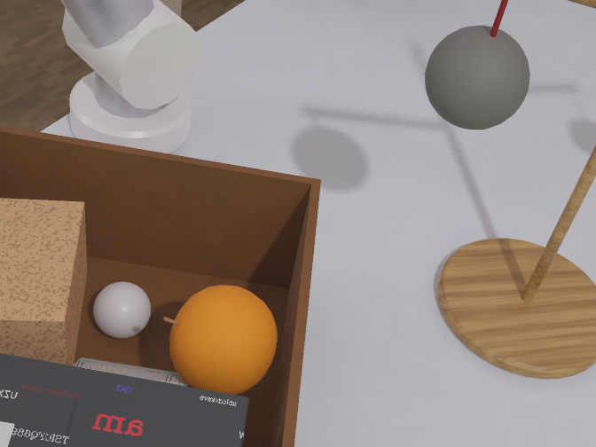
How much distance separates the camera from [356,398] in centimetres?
65.6

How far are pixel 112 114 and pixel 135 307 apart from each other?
0.769 feet

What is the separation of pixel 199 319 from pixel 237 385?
4.7 cm

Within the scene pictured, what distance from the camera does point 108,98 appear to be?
789 mm

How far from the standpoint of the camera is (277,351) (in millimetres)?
673

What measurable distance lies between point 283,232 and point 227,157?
0.181 m

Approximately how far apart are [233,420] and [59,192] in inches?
11.05

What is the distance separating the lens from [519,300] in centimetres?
73.5

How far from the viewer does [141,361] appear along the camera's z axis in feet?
2.124

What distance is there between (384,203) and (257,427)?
28.0 cm

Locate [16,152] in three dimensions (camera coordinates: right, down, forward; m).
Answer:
(-0.208, -0.052, 0.644)

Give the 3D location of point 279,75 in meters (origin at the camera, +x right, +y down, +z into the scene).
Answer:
(-0.020, -0.160, 0.945)

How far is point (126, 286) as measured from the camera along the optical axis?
0.644 metres

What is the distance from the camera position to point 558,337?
28.01 inches

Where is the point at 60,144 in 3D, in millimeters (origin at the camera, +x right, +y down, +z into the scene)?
(-173, -58, 635)

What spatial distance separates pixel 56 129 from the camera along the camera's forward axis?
0.827 metres

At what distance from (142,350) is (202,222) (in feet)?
0.354

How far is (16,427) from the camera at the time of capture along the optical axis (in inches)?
17.62
